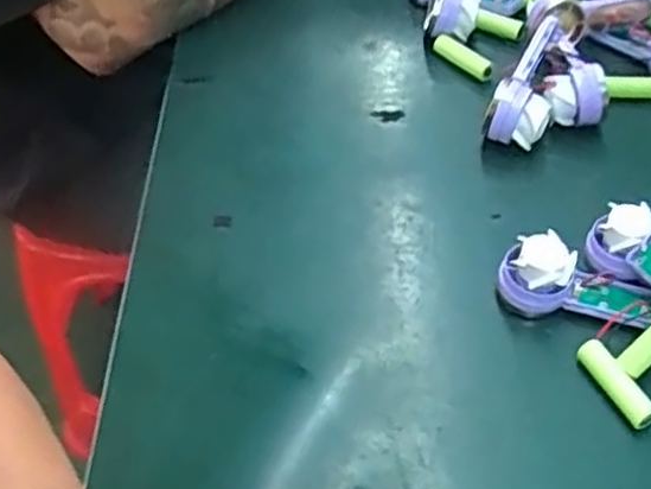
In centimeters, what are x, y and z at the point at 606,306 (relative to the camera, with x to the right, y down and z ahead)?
(15.6, 3.4, 44.9)

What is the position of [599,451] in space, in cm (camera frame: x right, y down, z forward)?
(13.5, 10.2, 39.7)

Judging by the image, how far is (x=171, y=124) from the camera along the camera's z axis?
0.597 meters

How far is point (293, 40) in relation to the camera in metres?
0.673

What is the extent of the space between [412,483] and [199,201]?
24.0 cm

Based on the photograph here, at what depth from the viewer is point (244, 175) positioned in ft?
1.863

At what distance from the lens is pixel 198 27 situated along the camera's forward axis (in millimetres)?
663

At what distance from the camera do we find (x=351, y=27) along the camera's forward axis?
70.3cm

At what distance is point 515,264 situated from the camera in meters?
0.451

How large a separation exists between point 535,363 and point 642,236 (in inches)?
3.80

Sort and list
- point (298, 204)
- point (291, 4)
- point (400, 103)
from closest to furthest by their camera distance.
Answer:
point (298, 204) → point (400, 103) → point (291, 4)

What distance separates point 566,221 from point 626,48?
0.183 m

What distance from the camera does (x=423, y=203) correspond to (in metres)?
0.541

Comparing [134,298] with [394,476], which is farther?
[134,298]

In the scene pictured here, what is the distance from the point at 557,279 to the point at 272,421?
0.172 meters

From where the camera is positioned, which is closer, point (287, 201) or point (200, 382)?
point (200, 382)

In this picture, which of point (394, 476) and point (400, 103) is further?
point (400, 103)

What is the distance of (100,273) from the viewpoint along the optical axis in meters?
1.000

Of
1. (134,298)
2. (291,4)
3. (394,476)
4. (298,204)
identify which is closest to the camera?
(394,476)

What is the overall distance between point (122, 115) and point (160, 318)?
30.8 cm

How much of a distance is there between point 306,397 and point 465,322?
4.10 inches

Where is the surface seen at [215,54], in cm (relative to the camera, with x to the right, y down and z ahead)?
(-8.4, -14.6, 65.0)

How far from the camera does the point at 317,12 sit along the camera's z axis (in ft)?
2.398
